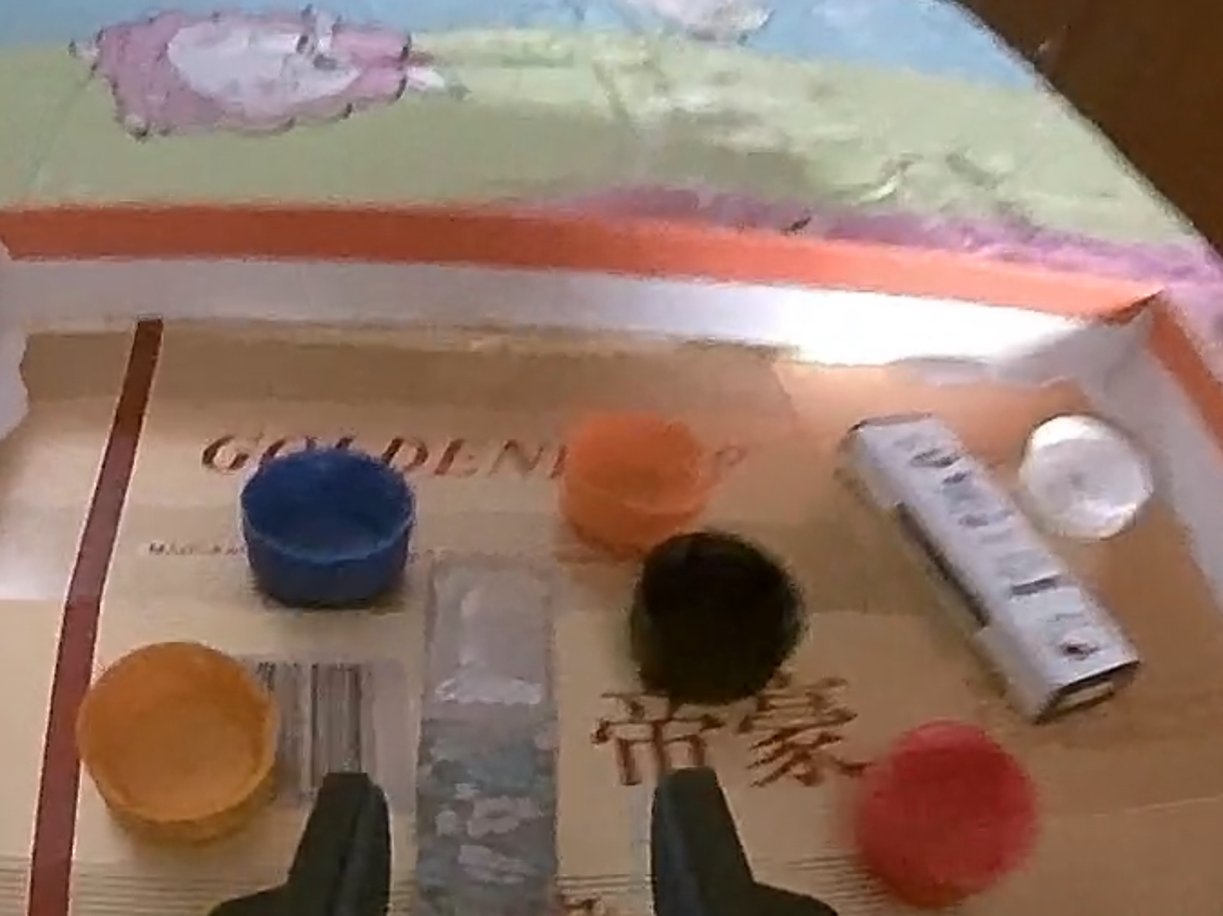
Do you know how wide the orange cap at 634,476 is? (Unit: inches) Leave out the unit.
1.2
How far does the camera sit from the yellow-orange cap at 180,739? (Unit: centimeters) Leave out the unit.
16.3
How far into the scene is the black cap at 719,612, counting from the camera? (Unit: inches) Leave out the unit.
7.4
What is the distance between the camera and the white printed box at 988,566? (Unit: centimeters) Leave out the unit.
20.7
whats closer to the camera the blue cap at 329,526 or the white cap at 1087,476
blue cap
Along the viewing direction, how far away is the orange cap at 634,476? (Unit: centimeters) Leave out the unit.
21.5
